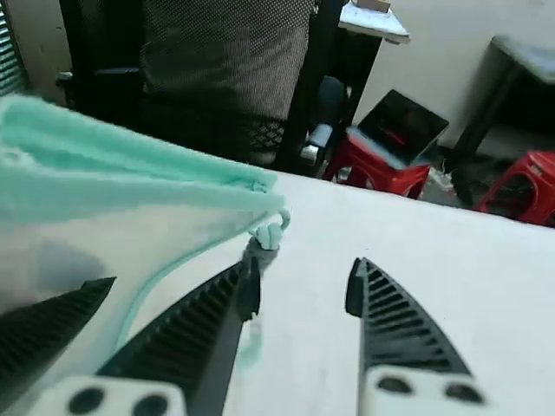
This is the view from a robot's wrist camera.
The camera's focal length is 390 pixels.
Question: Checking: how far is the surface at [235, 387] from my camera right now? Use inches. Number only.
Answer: 10.8

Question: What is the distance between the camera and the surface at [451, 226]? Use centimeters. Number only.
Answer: 48.3

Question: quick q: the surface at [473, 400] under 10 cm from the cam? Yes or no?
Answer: Yes

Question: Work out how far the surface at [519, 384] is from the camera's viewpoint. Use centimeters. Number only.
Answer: 33.2

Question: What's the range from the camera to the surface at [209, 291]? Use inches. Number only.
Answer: 4.5

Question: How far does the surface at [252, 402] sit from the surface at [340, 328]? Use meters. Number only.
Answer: 0.099

